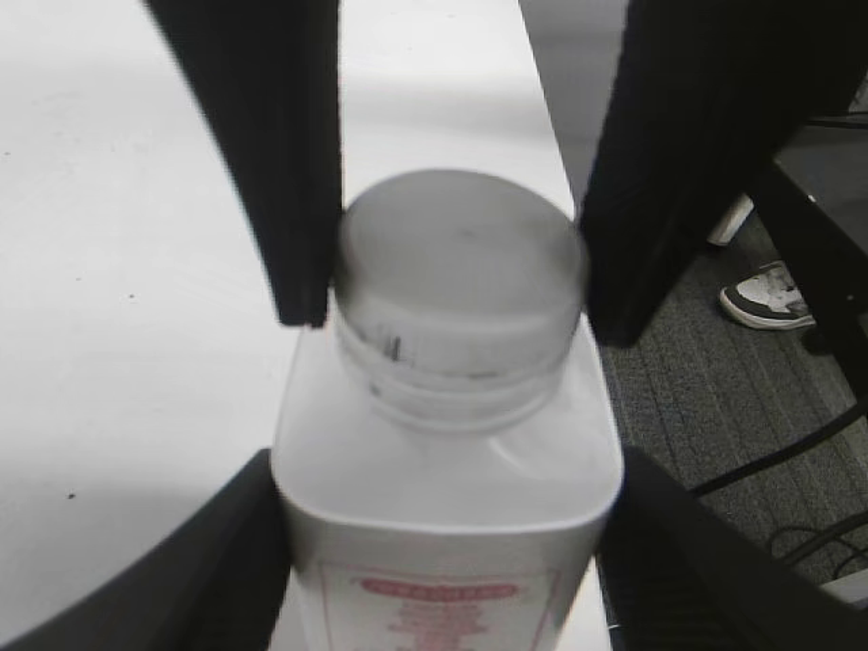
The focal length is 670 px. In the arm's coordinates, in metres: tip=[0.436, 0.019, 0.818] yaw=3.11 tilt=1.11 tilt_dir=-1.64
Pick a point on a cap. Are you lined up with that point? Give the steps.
Cap: pixel (461, 265)
Where the gripper would land, going straight down: (449, 500)
Gap right in the image ≈ -0.002 m
Gap up in the image ≈ 0.013 m
Image right, in the arm's axes = (cos(yaw), sin(yaw)) = (cos(3.11), sin(3.11)) = (-1.000, 0.032)
Image up, in the arm's axes = (-sin(yaw), cos(yaw)) = (-0.032, -1.000)
Move = gap right · image right + gap up · image up = -0.002 · (-1.000, 0.032) + 0.013 · (-0.032, -1.000) = (0.002, -0.013) m
Target = tip + move = (0.436, 0.019) + (0.002, -0.013) = (0.438, 0.006) m
Length of the move = √(0.002² + (-0.013)²) = 0.013 m
Lined up (within 0.02 m)? 0.013 < 0.02, so yes
